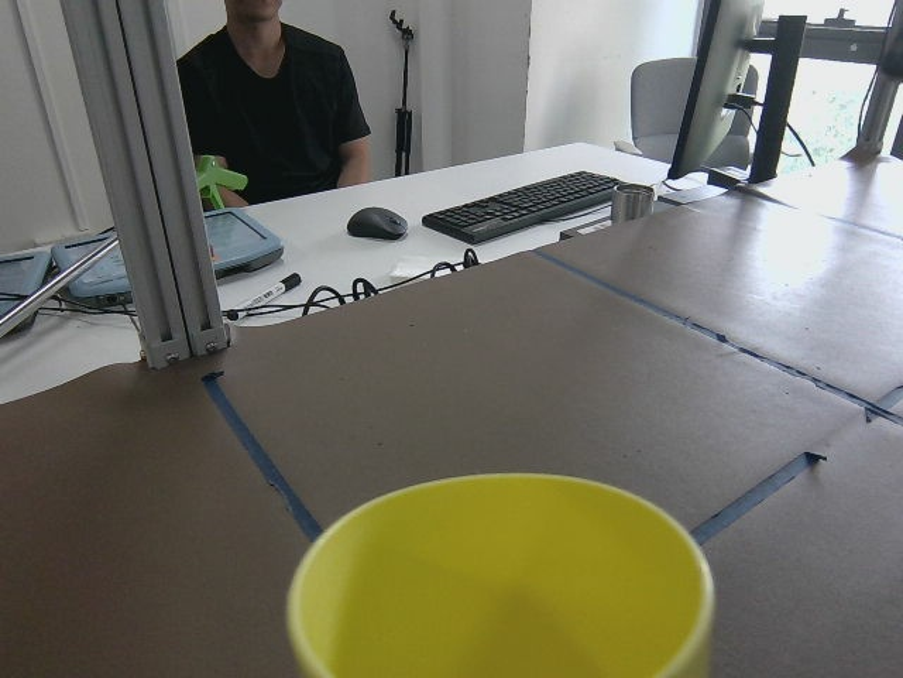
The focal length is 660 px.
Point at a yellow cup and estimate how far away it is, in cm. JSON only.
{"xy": [518, 575], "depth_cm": 15.8}
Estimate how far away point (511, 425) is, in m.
0.482
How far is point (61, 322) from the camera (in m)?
0.832
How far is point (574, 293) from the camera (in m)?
0.681
